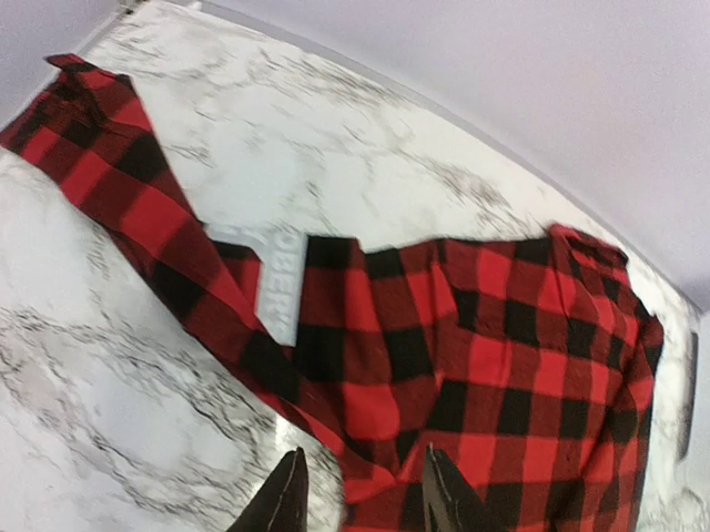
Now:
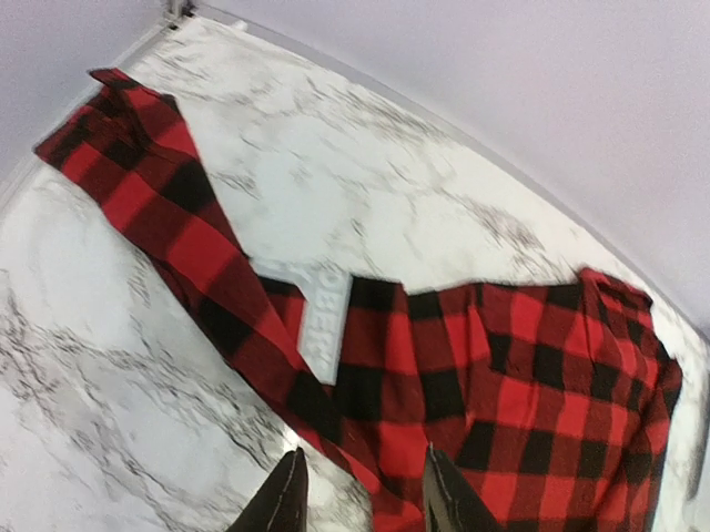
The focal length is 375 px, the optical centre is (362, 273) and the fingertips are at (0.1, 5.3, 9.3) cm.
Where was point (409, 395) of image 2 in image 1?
[373, 354]
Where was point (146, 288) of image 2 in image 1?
[105, 261]
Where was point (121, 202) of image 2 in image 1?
[78, 179]
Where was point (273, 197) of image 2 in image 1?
[227, 165]
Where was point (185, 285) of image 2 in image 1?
[142, 254]
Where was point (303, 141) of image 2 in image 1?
[257, 110]
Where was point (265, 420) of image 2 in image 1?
[225, 385]
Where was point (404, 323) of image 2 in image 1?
[363, 280]
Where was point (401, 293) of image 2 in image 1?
[357, 250]
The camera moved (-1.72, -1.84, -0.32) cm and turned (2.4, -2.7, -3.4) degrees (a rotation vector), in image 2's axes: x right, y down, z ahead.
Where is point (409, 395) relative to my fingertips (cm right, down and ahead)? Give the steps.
In image 1: (373, 354)
Lens distortion: too large to triangulate
Depth ≈ 24.5 cm
Right of the camera ≈ 3.3 cm
Down from the camera ≈ 8.3 cm
Offset = (right, down, depth) - fingertips = (3.3, 8.3, 24.5) - (0.1, 5.3, 9.3) = (3.2, 3.0, 15.2) cm
Between the fingers? no
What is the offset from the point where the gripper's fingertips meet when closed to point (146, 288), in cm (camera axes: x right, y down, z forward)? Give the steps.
In image 1: (105, 261)
Lens distortion: too large to triangulate
Depth ≈ 21.8 cm
Right of the camera ≈ -14.1 cm
Down from the camera ≈ 1.0 cm
Offset = (right, down, depth) - fingertips = (-14.1, 1.0, 21.8) - (0.1, 5.3, 9.3) = (-14.2, -4.3, 12.5) cm
Between the fingers? no
